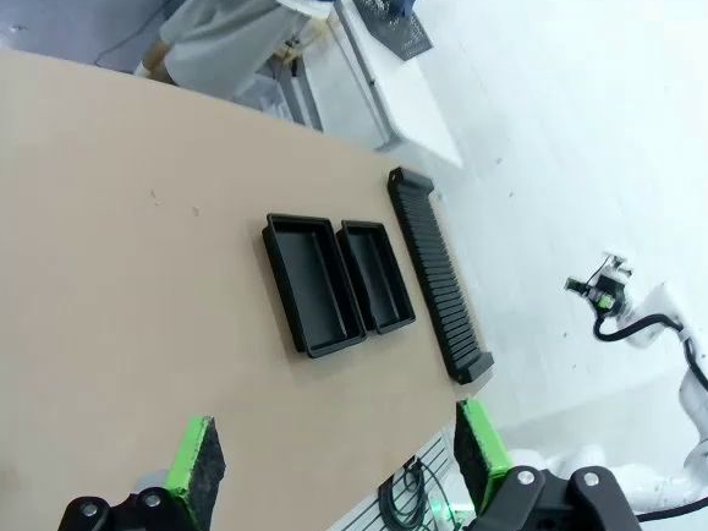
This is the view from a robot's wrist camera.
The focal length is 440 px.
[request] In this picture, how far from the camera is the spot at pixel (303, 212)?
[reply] 66.1 centimetres
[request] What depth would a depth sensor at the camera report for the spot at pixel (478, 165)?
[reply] 201.8 centimetres
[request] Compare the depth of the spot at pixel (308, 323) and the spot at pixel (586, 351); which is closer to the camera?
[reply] the spot at pixel (308, 323)
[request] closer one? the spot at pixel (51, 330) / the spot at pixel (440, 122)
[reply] the spot at pixel (51, 330)
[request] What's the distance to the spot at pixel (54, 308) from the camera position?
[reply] 31.2 centimetres
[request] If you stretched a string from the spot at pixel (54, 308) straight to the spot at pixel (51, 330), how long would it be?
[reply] 1.9 centimetres
